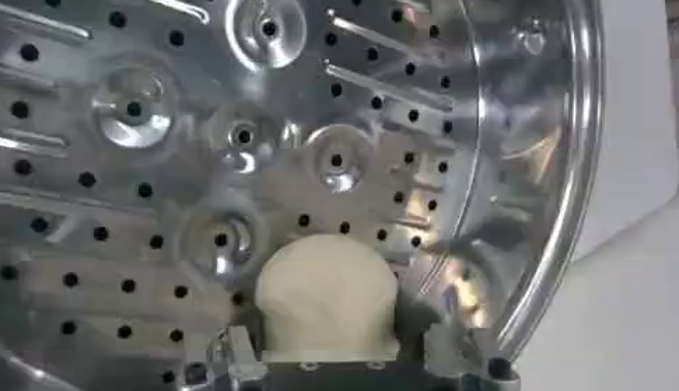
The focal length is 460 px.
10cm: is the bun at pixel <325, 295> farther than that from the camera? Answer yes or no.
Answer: Yes.
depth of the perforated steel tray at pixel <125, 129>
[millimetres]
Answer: Roughly 194mm.
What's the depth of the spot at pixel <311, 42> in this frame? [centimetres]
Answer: Roughly 22.5cm.
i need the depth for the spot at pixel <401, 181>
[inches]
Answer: Roughly 10.2in.
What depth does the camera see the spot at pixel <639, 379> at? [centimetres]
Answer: Roughly 39.7cm.
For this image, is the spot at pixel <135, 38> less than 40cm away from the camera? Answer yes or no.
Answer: Yes.
